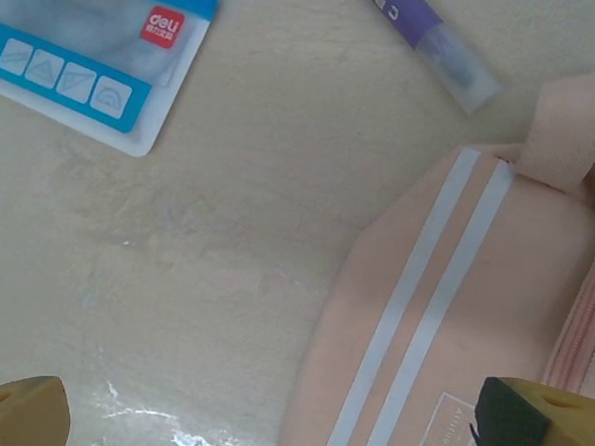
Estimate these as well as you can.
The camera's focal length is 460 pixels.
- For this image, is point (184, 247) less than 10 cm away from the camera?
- Nope.
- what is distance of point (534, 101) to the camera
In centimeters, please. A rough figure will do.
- About 19 cm.
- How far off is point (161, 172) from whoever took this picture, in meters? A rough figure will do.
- About 0.21 m.
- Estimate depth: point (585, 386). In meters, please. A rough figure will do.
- About 0.17 m.
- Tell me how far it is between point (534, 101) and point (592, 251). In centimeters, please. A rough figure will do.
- About 6 cm.
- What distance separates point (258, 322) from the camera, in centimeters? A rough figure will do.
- About 20 cm.
